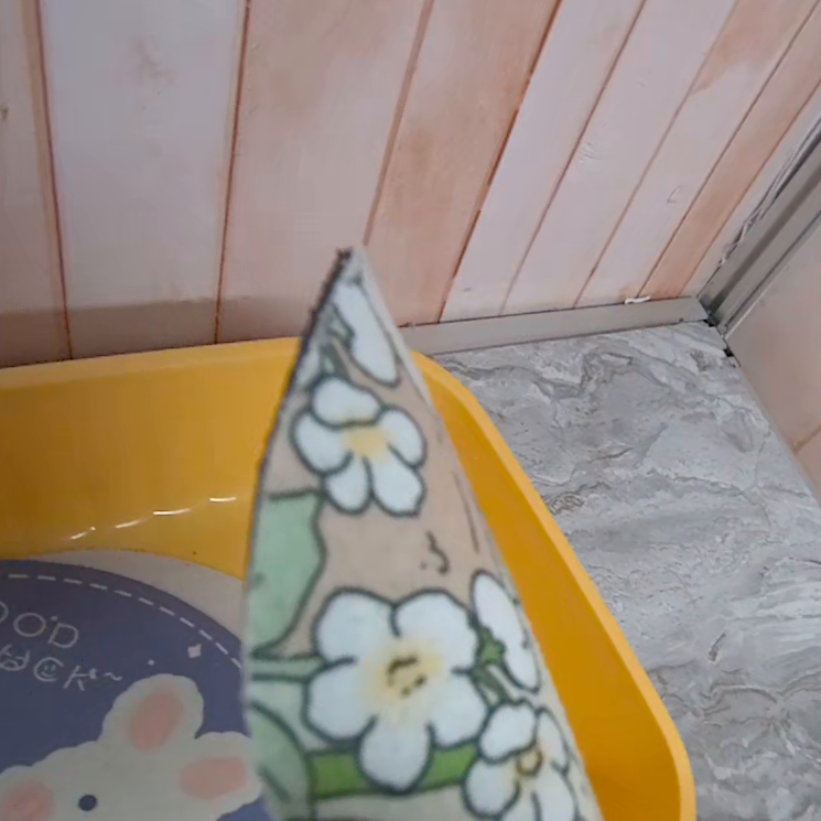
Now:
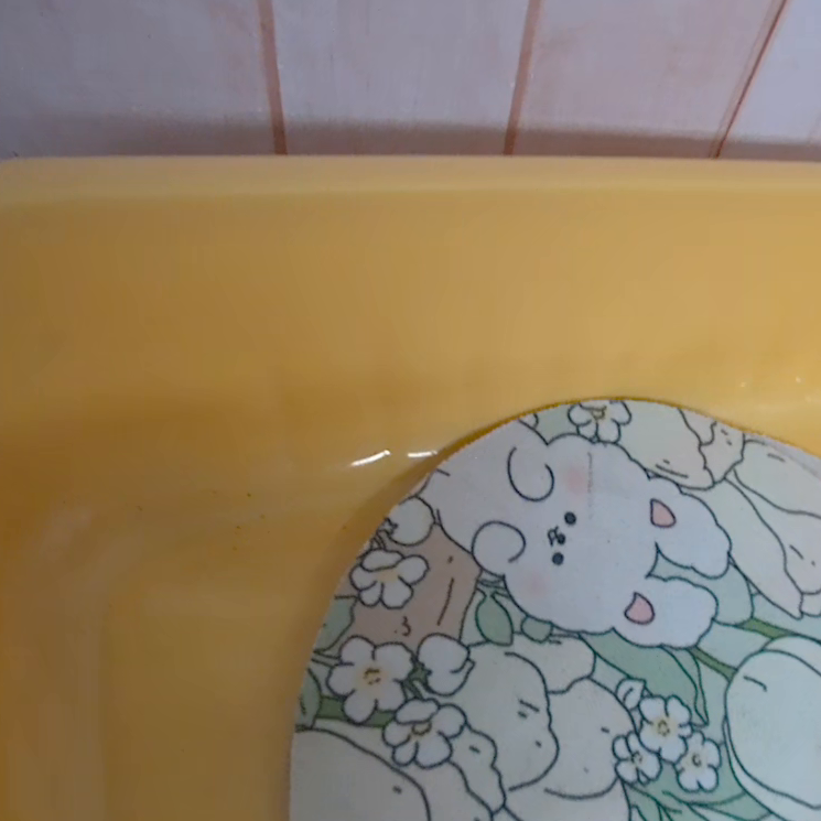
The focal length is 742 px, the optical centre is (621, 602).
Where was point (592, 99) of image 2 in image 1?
out of view
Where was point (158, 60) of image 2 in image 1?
out of view
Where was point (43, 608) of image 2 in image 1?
out of view
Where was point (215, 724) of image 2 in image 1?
out of view
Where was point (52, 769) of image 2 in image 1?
out of view
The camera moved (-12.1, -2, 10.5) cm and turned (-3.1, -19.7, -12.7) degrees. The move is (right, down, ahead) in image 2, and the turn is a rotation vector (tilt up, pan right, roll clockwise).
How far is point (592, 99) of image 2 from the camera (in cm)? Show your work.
Same point in image 1: out of view, so can't triangulate
Estimated depth ~ 22.9 cm
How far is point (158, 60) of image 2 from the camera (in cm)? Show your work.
Same point in image 1: out of view, so can't triangulate
Estimated depth ~ 18.1 cm
